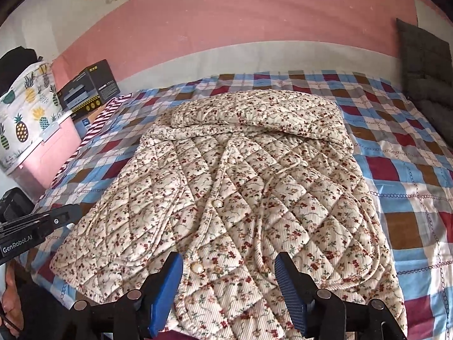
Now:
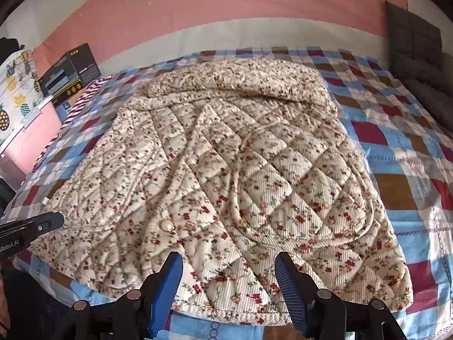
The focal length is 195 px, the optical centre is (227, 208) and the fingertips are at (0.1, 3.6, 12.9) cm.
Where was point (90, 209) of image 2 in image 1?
[120, 244]
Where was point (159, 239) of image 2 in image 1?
[191, 280]
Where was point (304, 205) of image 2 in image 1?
[319, 254]
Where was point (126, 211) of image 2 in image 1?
[157, 250]
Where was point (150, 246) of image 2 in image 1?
[183, 286]
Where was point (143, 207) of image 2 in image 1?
[173, 247]
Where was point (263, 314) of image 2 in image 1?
out of view
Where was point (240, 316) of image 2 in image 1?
out of view
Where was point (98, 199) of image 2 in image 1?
[128, 234]
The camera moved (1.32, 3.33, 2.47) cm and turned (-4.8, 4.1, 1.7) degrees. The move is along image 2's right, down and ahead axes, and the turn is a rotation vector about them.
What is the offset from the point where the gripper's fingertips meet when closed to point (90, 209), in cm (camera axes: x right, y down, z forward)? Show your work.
Same point in image 1: (120, 244)
Lens distortion: too large to triangulate
Depth by eye: about 21.0 cm
Right of the camera: about -17.9 cm
Down from the camera: about 0.1 cm
Offset = (right, down, depth) - fingertips = (-17.9, 0.1, 21.0) - (0.1, 3.6, 12.9) = (-18.0, -3.5, 8.1) cm
Between the fingers? no
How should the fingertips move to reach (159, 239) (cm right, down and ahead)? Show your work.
Same point in image 1: (191, 280)
Lens distortion: too large to triangulate
Depth by eye: about 17.4 cm
Right of the camera: about -6.3 cm
Down from the camera: about 2.9 cm
Offset = (right, down, depth) - fingertips = (-6.3, 2.9, 17.4) - (0.1, 3.6, 12.9) = (-6.4, -0.7, 4.5) cm
Between the fingers? no
